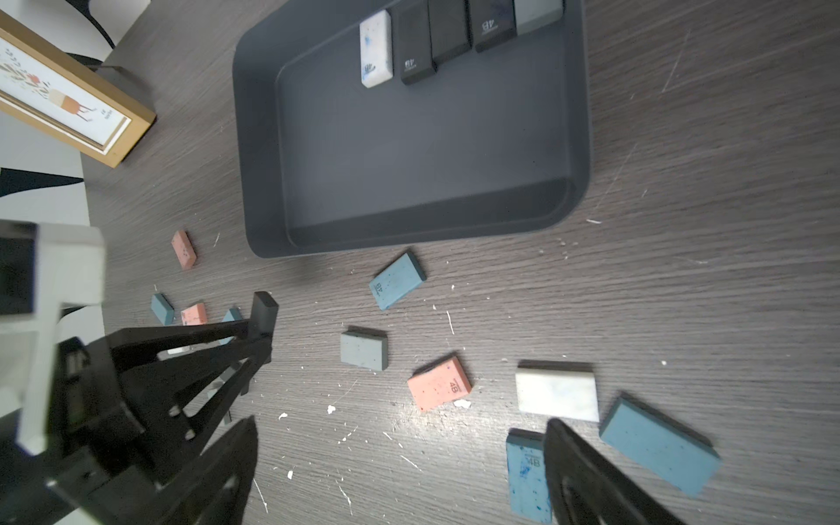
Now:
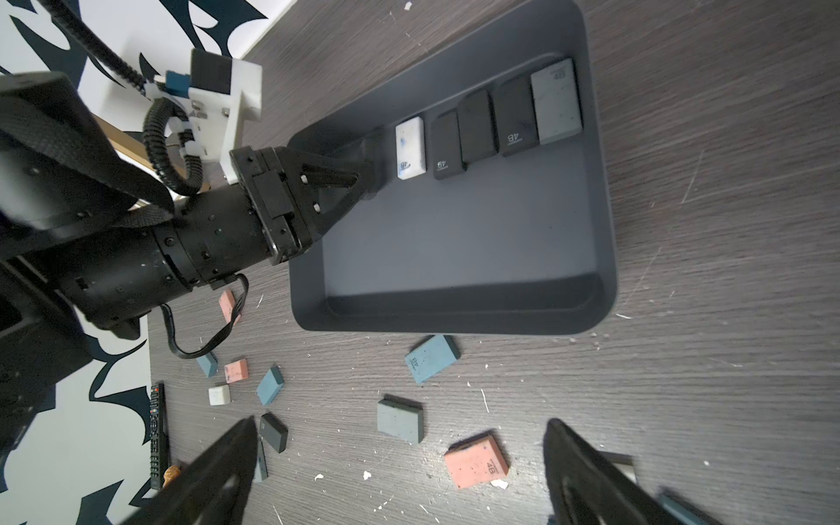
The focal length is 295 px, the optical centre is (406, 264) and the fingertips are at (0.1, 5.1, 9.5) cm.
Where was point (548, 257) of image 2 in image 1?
[520, 161]
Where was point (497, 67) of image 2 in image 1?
out of view
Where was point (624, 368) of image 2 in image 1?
[590, 275]
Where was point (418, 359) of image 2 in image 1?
[383, 284]
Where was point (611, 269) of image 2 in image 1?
[585, 164]
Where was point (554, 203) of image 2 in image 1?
[530, 101]
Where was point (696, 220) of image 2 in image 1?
[675, 110]
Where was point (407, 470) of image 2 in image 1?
[372, 399]
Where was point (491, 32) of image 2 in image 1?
out of view
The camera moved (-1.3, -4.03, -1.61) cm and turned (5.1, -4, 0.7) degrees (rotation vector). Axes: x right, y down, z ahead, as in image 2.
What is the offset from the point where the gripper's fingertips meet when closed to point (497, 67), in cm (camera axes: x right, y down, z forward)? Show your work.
Same point in image 1: out of view, so can't triangulate
Estimated depth ≈ 21.5 cm
Right of the camera ≈ 6.7 cm
Down from the camera ≈ -13.4 cm
From the fingertips = (right, down, depth) - fingertips = (6.7, -13.4, 21.5) - (0.1, 5.1, 9.5) = (6.6, -18.5, 12.0) cm
Between the fingers? no
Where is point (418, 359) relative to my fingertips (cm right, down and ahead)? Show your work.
Same point in image 1: (383, 284)
Lens distortion: small, but non-square pixels can throw off triangulation
Estimated depth ≈ 25.5 cm
Right of the camera ≈ 1.1 cm
Down from the camera ≈ 7.7 cm
From the fingertips = (right, down, depth) - fingertips = (1.1, 7.7, 25.5) - (0.1, 5.1, 9.5) = (1.0, 2.6, 16.0) cm
Between the fingers? no
